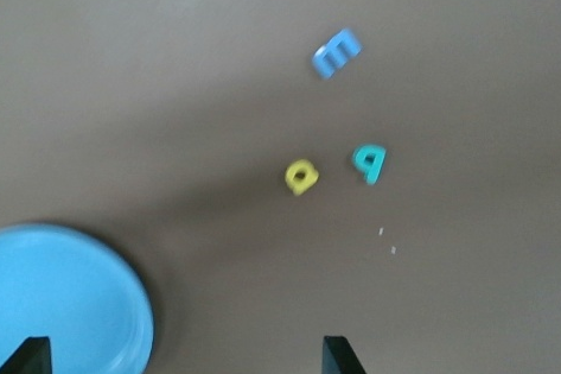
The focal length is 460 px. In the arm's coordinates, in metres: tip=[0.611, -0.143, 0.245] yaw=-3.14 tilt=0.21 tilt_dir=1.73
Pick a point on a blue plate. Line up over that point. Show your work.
Blue plate: at (42, 316)
Where the gripper would land: (195, 161)
Gap right in the picture ≈ -0.149 m
Gap up in the picture ≈ -0.145 m
Picture right, in the arm's axes = (cos(yaw), sin(yaw)) = (cos(-3.14), sin(-3.14)) = (-1.000, -0.002)
Picture up, in the arm's axes = (-sin(yaw), cos(yaw)) = (0.002, -1.000)
Move = gap right * picture right + gap up * picture up = -0.149 * (-1.000, -0.002) + (-0.145) * (0.002, -1.000) = (0.149, 0.145) m
Target = tip + move = (0.611, -0.143) + (0.149, 0.145) = (0.760, 0.002) m
Length of the move = sqrt(0.149^2 + 0.145^2) = 0.208 m
Lined up already (within 0.02 m)? 0.208 >= 0.02, so no
